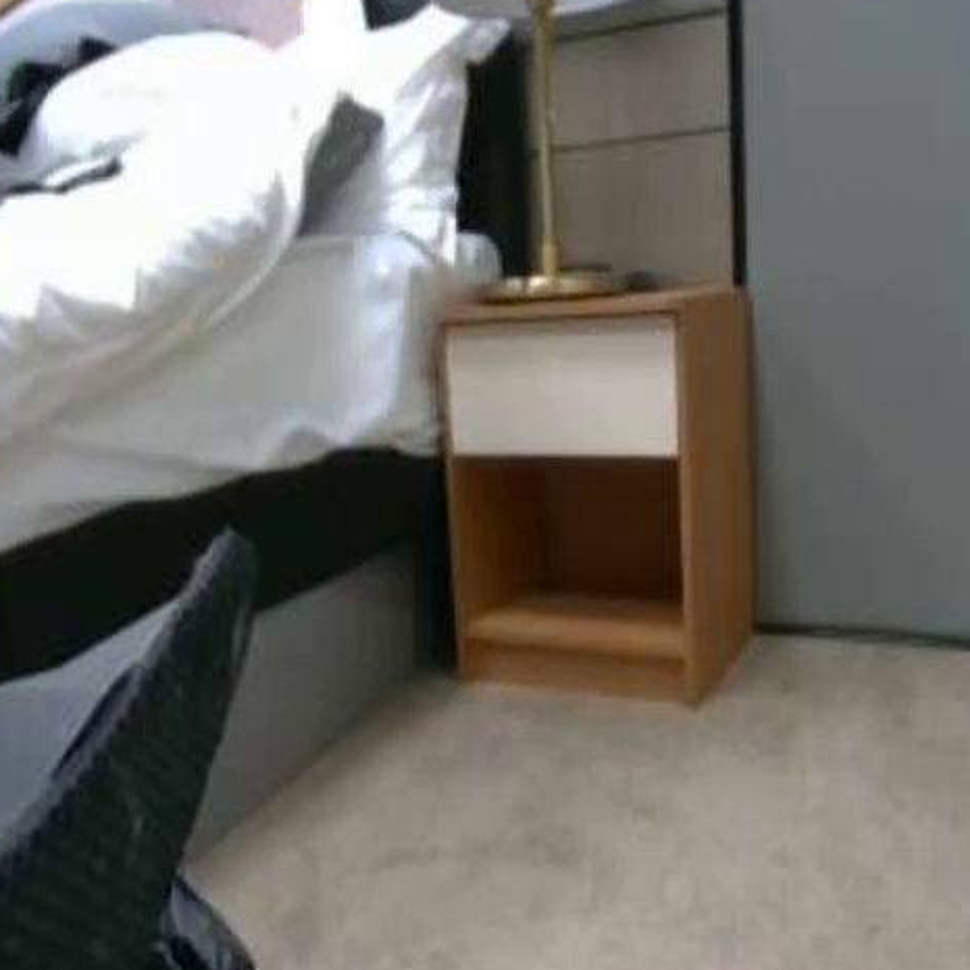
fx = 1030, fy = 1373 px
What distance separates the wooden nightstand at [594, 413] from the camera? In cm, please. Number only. 138.7
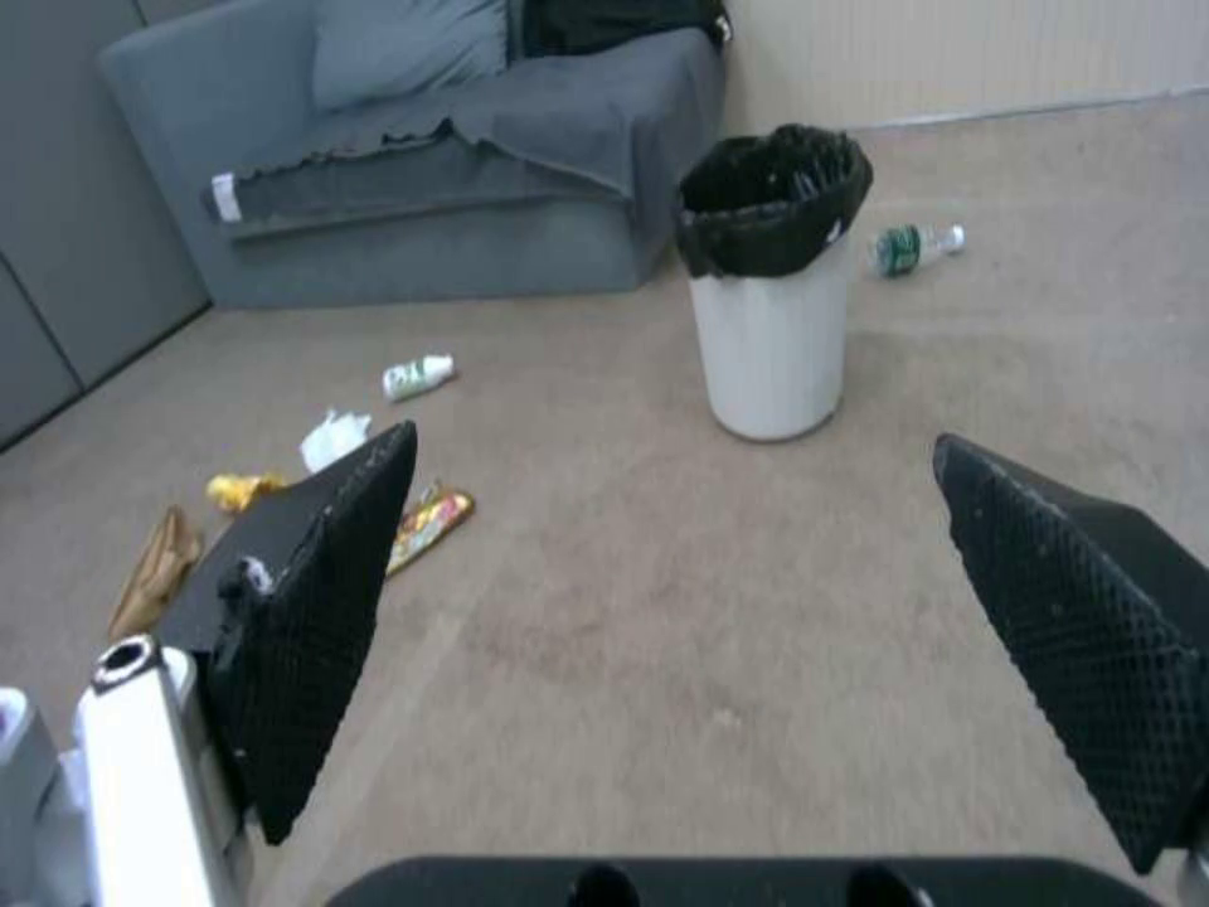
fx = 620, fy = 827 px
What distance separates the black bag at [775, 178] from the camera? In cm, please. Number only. 90.4
